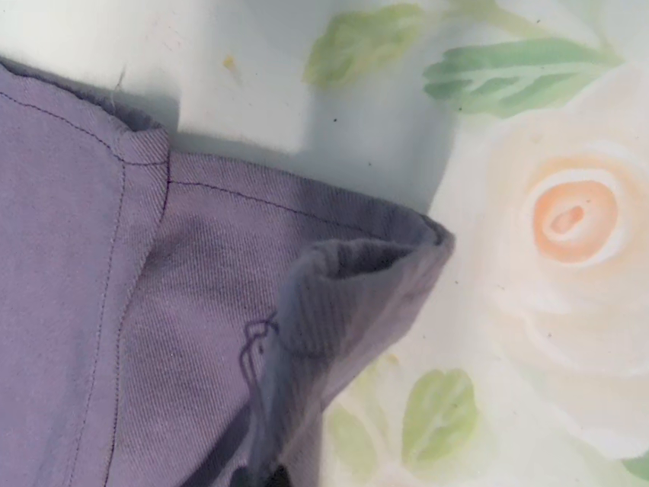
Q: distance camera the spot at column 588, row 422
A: 0.174 m.
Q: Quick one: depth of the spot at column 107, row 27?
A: 0.213 m.
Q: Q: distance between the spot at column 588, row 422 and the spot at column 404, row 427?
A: 0.056 m.
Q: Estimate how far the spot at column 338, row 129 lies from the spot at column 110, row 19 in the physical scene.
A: 0.119 m.
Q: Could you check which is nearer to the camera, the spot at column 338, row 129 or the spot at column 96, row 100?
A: The spot at column 338, row 129.
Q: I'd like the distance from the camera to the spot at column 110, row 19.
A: 0.212 m.
